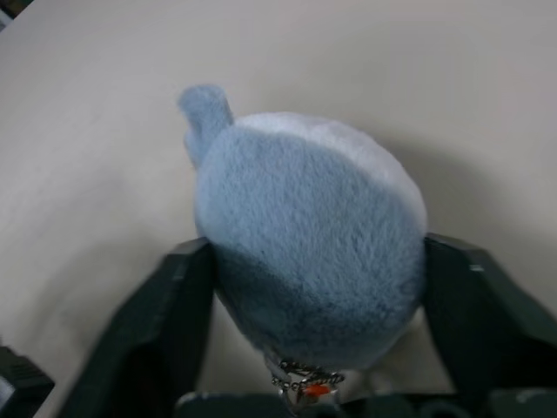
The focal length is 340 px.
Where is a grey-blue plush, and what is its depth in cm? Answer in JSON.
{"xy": [309, 234], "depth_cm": 8.1}
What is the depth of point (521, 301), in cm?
6.6
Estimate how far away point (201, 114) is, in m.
0.10
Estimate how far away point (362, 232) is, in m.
0.08
